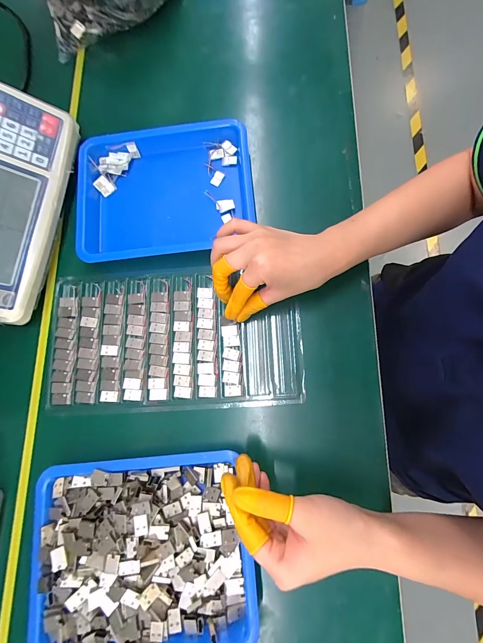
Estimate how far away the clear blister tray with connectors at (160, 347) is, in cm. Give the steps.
Edges: (51, 341), (301, 339)
Actual size: about 29.0 cm
Size in the image = sqrt((301 - 51)^2 + (341 - 339)^2) = 250 px
Focal length: about 300 px
Depth = focal length * actual size / size in the image = 300 * 29.0 / 250 = 34.8 cm
